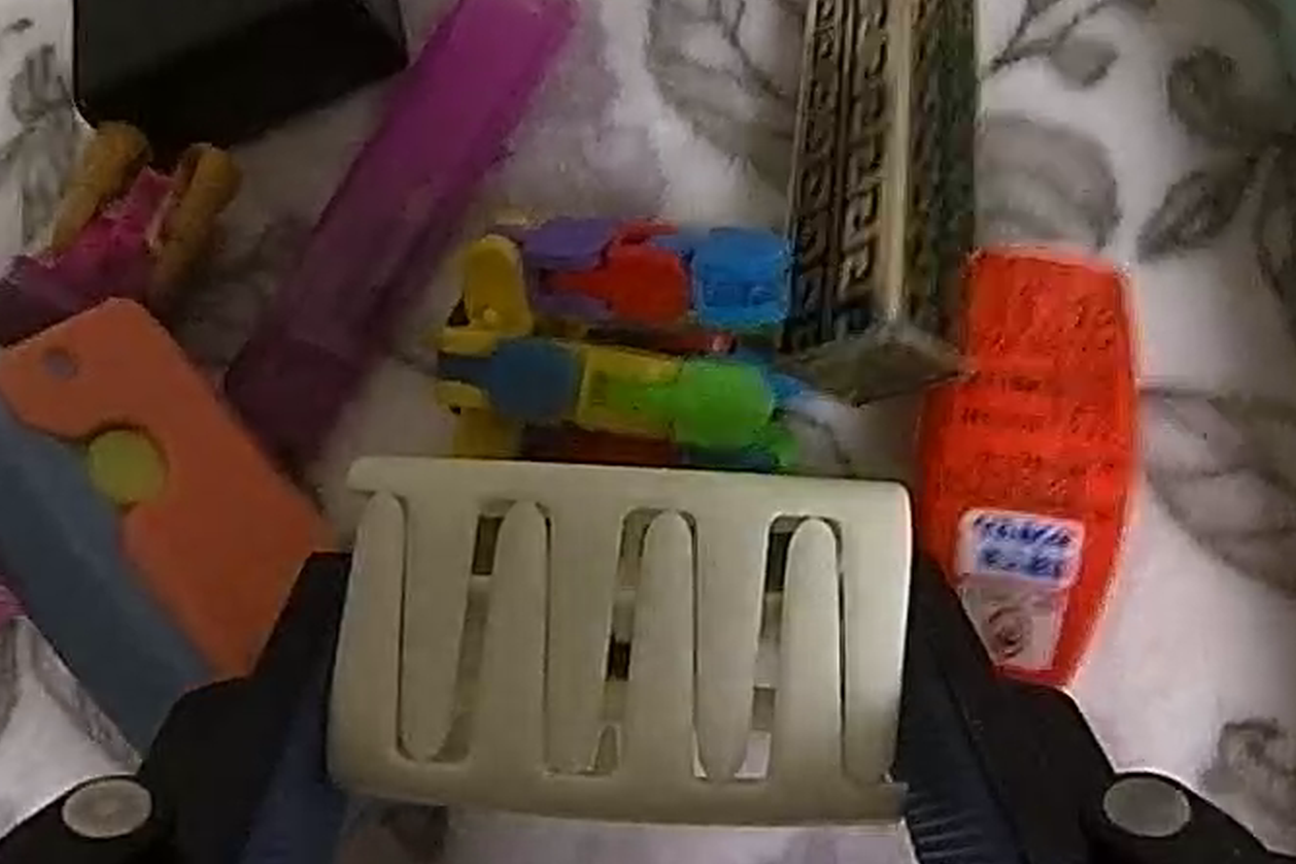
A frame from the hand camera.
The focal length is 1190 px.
Does the purple bar fail to be nearer the camera than the cream hair clip?
A. yes
B. no

A.

From the camera's viewpoint, on which side of the purple bar is the patterned block at (890, 134) not located: left or right?
A. right
B. left

B.

Splitting the picture with one vertical line so the patterned block at (890, 134) and the purple bar land on different sides, which side gets the purple bar: left or right?
A. right
B. left

B.

At a constant speed, which of the cream hair clip or the purple bar would the camera reach sooner if heading straight for it?
A. the purple bar
B. the cream hair clip

B.

